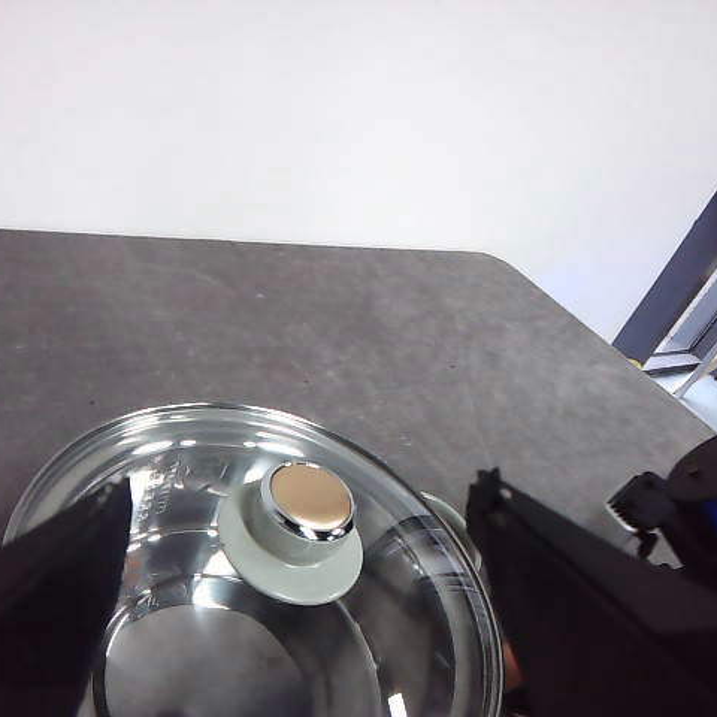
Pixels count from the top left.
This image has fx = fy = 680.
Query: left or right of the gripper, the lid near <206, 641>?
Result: left
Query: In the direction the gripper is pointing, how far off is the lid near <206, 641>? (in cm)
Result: approximately 20.8 cm
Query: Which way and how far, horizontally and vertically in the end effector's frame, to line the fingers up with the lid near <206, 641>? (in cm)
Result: left: 5.7 cm, then down: 23.0 cm
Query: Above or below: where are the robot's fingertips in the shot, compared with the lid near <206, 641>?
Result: above
